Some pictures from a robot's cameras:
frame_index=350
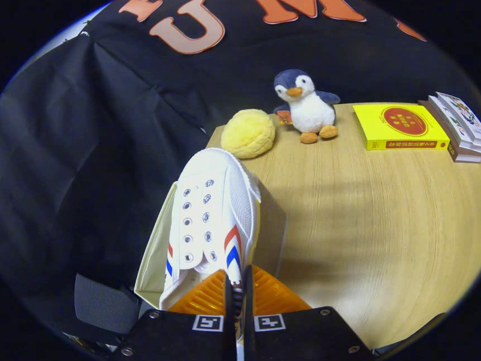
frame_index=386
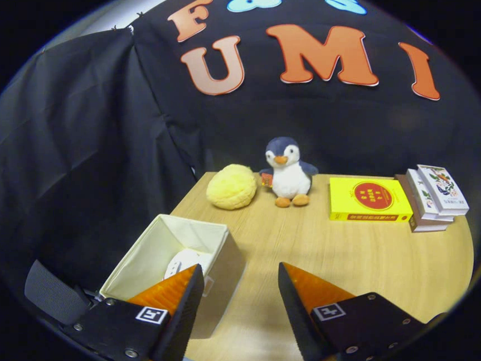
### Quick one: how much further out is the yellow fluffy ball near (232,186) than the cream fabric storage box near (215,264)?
around 0.287 m

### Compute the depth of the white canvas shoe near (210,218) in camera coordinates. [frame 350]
around 0.148 m

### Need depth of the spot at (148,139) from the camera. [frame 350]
around 0.841 m

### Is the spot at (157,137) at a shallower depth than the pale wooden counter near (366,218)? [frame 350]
no

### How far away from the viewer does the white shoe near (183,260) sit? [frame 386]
around 0.395 m

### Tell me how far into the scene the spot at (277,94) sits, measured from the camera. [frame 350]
around 0.681 m

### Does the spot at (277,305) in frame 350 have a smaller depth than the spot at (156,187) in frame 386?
yes

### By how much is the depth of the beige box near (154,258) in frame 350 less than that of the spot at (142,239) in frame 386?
0.058 m

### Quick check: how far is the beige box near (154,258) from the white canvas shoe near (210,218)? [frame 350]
around 0.206 m

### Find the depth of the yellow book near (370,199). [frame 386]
around 0.434 m

